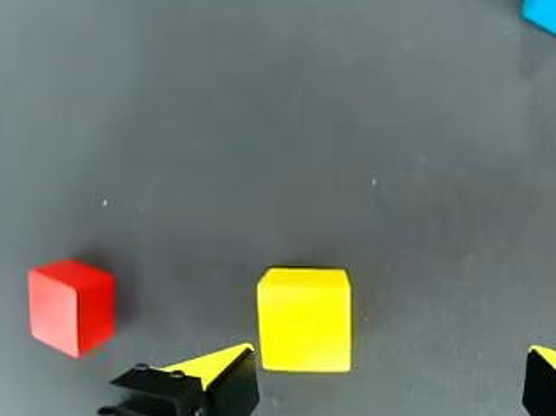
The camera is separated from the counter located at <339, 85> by 144 mm.
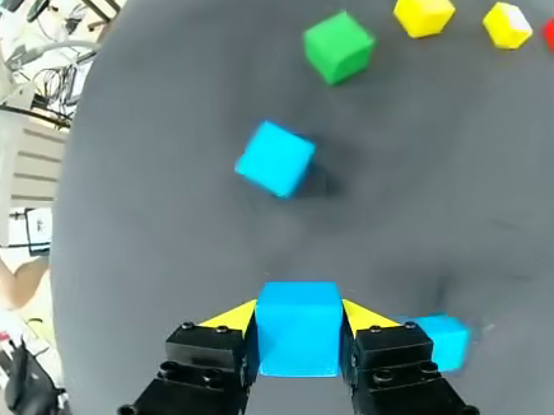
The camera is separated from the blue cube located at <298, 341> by 85 mm.
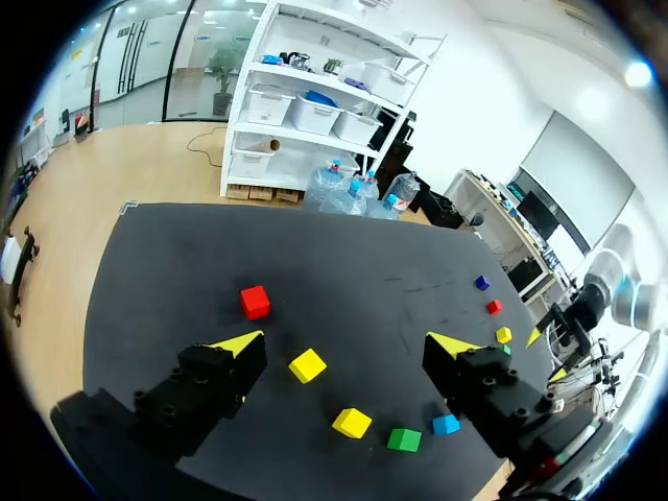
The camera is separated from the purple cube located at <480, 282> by 543 mm.
